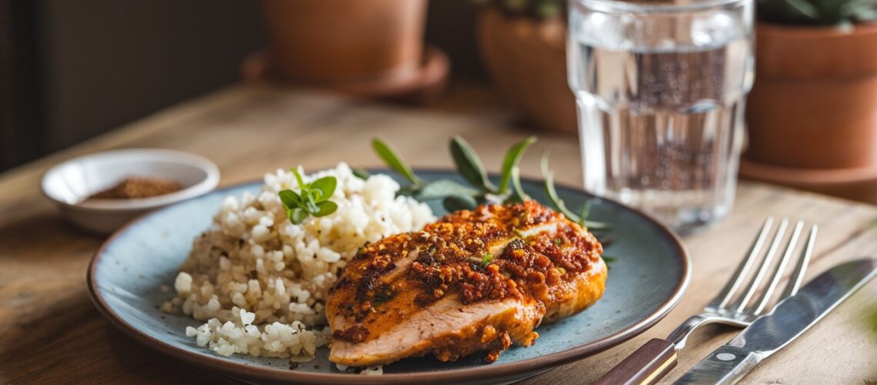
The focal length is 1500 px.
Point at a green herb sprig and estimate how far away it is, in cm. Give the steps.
Location: (467, 171)
Edges: (379, 157), (519, 180)
Size in pixels = √((519 − 379)² + (180 − 157)²) = 142 px
True size ≈ 7.2 cm
Depth = focal length × true size ÷ size in pixels = 1500 × 7.2 ÷ 142 = 76.1 cm
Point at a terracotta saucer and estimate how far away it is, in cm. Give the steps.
Location: (378, 86)
Edges: (241, 71), (446, 81)
Size in pixels = √((446 − 241)² + (81 − 71)²) = 205 px
True size ≈ 15.4 cm
Depth = focal length × true size ÷ size in pixels = 1500 × 15.4 ÷ 205 = 112.7 cm
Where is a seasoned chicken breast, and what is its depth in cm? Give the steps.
Location: (463, 285)
Edges: (329, 322), (600, 248)
Size in pixels = √((600 − 329)² + (322 − 248)²) = 281 px
True size ≈ 11.8 cm
Depth = focal length × true size ÷ size in pixels = 1500 × 11.8 ÷ 281 = 63.0 cm
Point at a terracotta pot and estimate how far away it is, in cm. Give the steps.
Location: (528, 68)
Edges: (489, 8), (569, 132)
Size in pixels = √((569 − 489)² + (132 − 8)²) = 148 px
True size ≈ 9.6 cm
Depth = focal length × true size ÷ size in pixels = 1500 × 9.6 ÷ 148 = 97.3 cm
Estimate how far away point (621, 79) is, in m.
0.788
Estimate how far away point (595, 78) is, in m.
0.797
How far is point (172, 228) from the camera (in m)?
0.743
